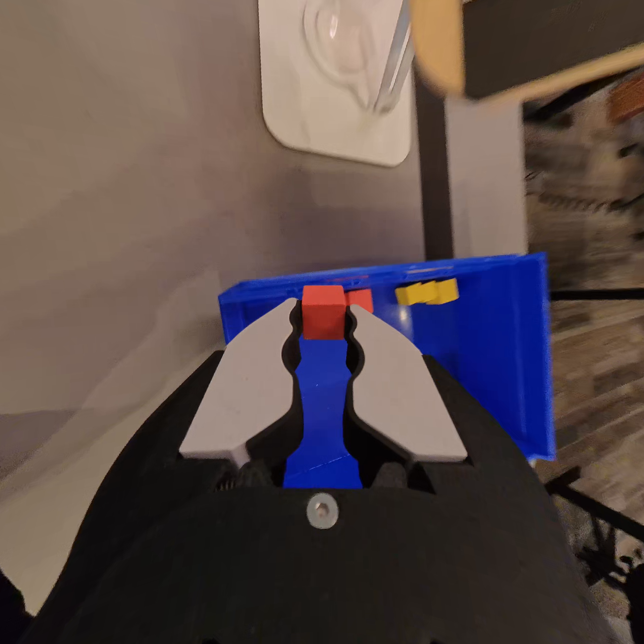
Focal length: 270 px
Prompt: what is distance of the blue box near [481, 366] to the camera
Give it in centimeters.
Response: 33cm, roughly.

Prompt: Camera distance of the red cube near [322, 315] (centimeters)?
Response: Approximately 12cm.

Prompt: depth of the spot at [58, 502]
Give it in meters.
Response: The depth is 0.21m.

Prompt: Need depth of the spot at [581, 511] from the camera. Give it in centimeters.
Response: Looks like 198cm.

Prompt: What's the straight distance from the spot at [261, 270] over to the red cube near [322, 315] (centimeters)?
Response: That's roughly 16cm.

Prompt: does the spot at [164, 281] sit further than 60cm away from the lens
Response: Nope.

